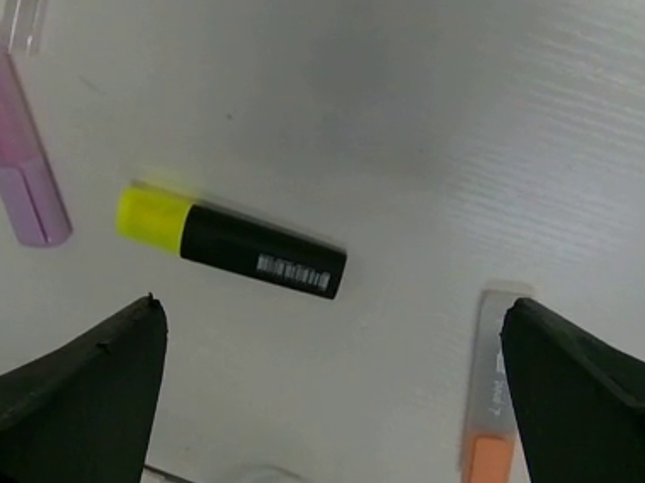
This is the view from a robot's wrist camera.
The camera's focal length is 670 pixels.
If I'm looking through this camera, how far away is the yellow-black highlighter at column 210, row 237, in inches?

11.8 inches from the camera.

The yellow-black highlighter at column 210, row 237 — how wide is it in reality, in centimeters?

2.4 centimeters, roughly.

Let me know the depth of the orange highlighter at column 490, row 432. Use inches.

Around 12.6 inches.

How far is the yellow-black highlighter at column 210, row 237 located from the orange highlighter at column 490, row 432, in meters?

Somewhere around 0.162 meters.

